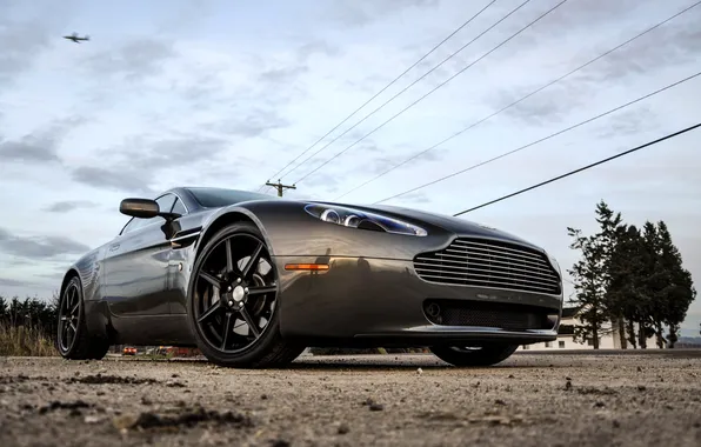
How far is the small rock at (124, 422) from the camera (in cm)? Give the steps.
Edges: (112, 422), (138, 417)
True span ≈ 5.9 cm
Apparent span = √((138 - 112)² + (422 - 417)²) = 26 px
Focal length ≈ 710 px
Distance = focal length · true span / apparent span = 710 · 5.9 / 26 = 161.1 cm
